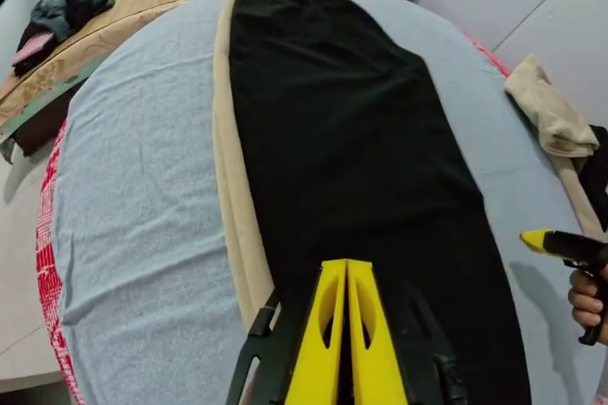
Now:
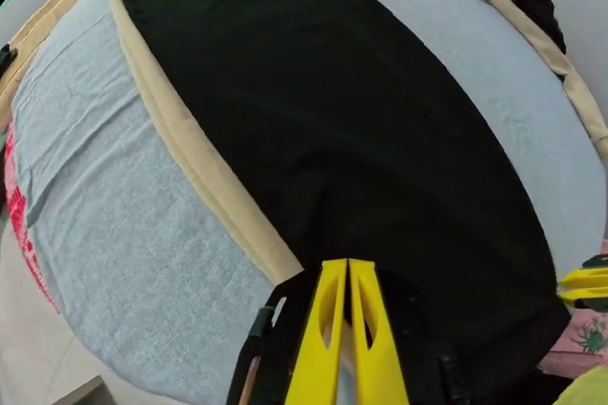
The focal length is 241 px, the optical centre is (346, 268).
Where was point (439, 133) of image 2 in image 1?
[490, 368]
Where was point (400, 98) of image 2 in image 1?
[472, 335]
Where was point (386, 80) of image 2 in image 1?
[468, 312]
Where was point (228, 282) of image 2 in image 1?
out of view
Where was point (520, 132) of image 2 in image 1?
[549, 343]
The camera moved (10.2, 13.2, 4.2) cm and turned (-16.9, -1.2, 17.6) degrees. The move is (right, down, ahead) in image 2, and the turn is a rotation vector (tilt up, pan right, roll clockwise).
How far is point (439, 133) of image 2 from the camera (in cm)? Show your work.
Match in image 1: (490, 368)
Lens distortion: too large to triangulate
Estimated depth: about 22.4 cm
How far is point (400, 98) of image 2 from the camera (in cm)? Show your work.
Match in image 1: (472, 335)
Lens distortion: too large to triangulate
Estimated depth: about 21.3 cm
